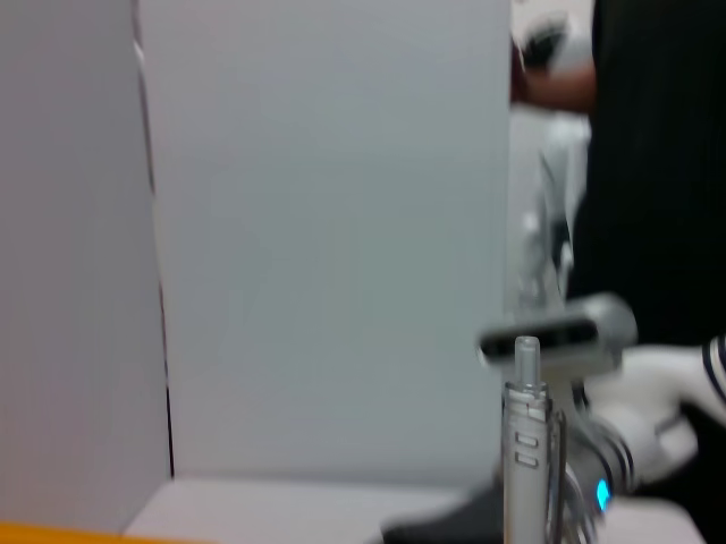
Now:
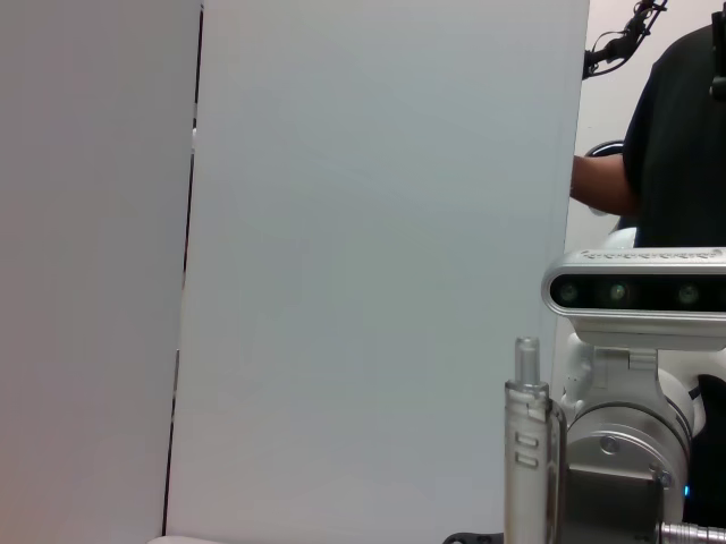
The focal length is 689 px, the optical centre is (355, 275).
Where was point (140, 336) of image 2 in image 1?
[100, 266]
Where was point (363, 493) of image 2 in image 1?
[332, 363]
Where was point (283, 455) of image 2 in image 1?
[255, 343]
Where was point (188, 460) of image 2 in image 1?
[170, 362]
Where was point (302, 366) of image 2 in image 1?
[258, 264]
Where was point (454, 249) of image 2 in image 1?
[382, 135]
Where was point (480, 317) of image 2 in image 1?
[414, 195]
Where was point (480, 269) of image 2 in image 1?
[409, 150]
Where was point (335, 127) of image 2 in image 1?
[246, 27]
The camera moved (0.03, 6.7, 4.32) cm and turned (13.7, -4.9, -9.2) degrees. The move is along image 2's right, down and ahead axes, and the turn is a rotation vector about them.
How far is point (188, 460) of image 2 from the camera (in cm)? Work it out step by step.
Match in image 1: (170, 362)
Lens distortion: small
With the camera's turn undone = (170, 362) rotated by (-13.7, 4.9, 9.2) degrees = (198, 506)
Shift in y = 506 - 460 = 46 px
Pixels from centre = 506 - 275 = 231 px
Depth = (focal length × move down - pixels from centre × move ahead) / shift = (689 × 6.7 - 231 × 4.32) / 46 = (4616.3 - 997.92) / 46 = 3618.38 / 46 = 78.7 cm
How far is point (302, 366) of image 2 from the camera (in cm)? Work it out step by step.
Match in image 1: (258, 264)
Lens distortion: small
With the camera's turn undone = (258, 264) rotated by (-13.7, 4.9, 9.2) degrees = (306, 419)
Shift in y = 419 - 366 = 53 px
Pixels from centre = 419 - 275 = 144 px
Depth = (focal length × move down - pixels from centre × move ahead) / shift = (689 × 6.7 - 144 × 4.32) / 53 = (4616.3 - 622.08) / 53 = 3994.22 / 53 = 75.4 cm
